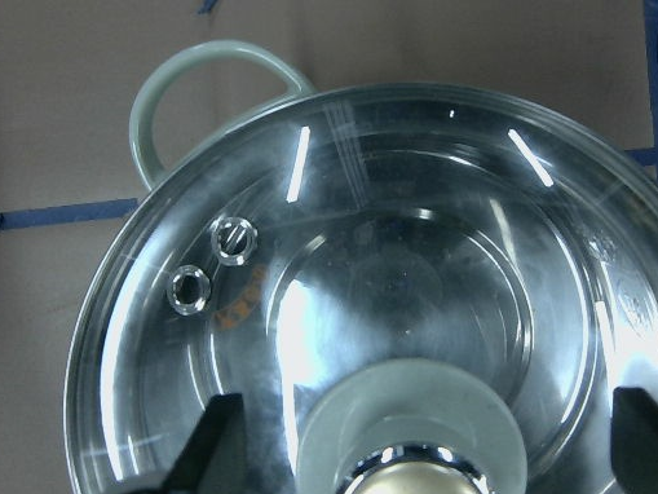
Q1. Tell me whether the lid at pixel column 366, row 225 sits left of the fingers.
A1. Yes.

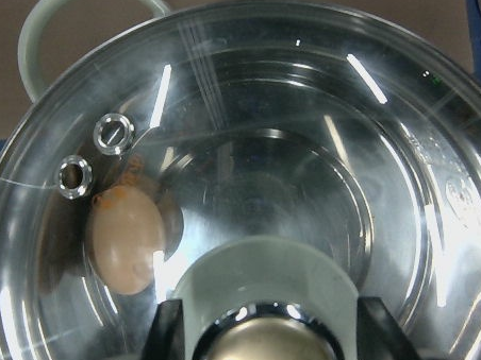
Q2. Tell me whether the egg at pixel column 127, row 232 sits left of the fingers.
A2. Yes.

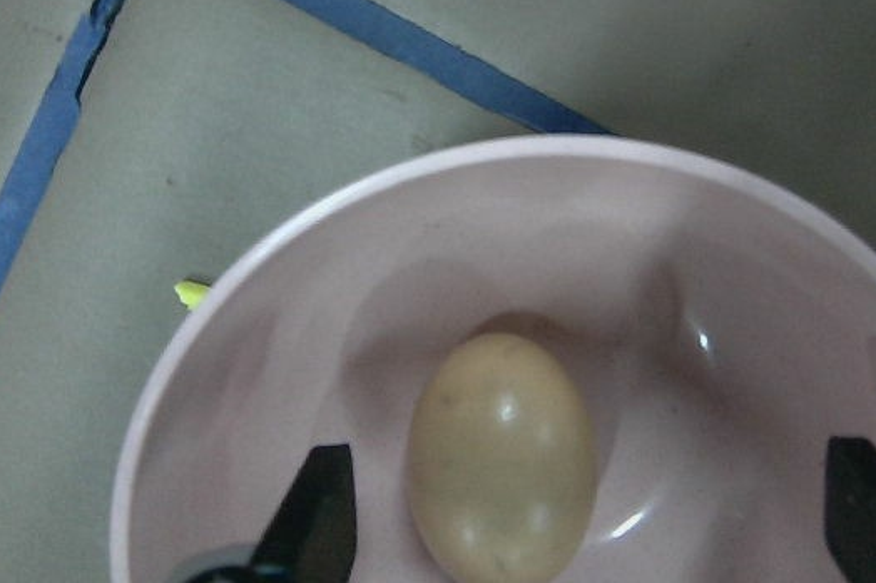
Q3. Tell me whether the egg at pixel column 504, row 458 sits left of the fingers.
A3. Yes.

